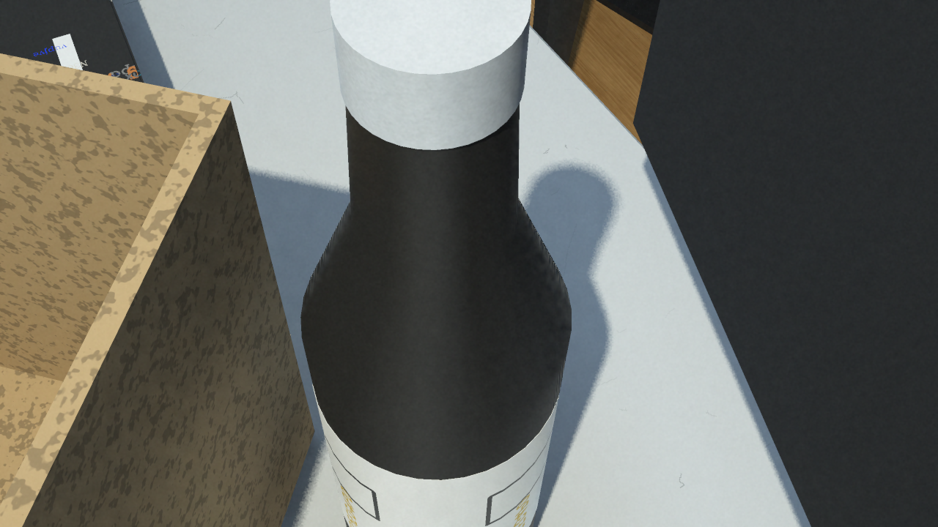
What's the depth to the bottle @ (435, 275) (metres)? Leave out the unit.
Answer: 0.196
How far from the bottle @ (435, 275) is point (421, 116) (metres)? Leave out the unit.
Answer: 0.043
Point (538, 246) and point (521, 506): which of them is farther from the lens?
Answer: point (521, 506)
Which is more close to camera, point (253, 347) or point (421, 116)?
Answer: point (421, 116)
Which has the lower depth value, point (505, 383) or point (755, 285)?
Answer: point (505, 383)
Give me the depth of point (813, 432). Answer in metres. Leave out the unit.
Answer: 0.255
